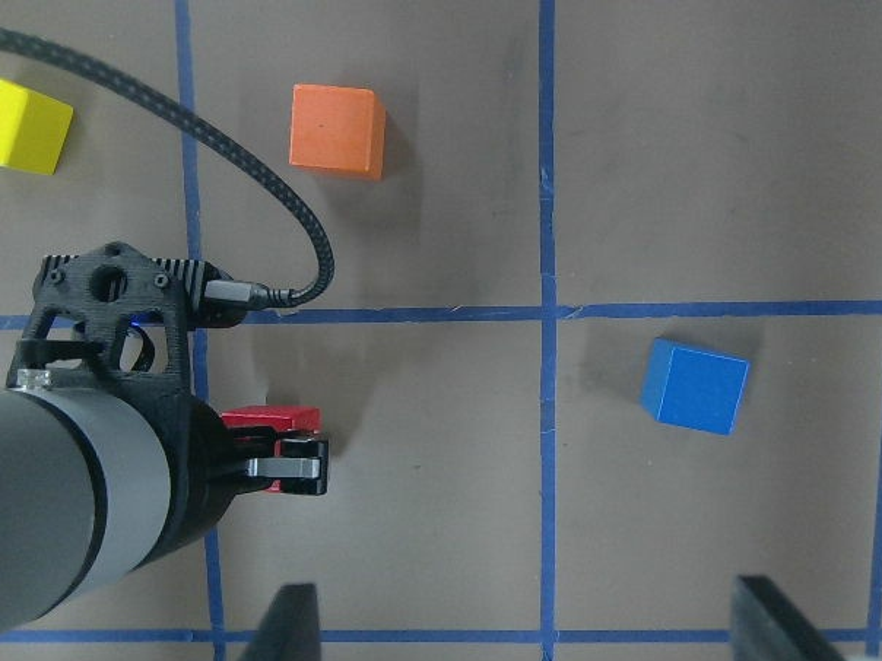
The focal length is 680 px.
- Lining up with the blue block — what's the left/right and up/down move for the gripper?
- right: 13 cm, then up: 0 cm
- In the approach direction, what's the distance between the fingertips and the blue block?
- approximately 26 cm
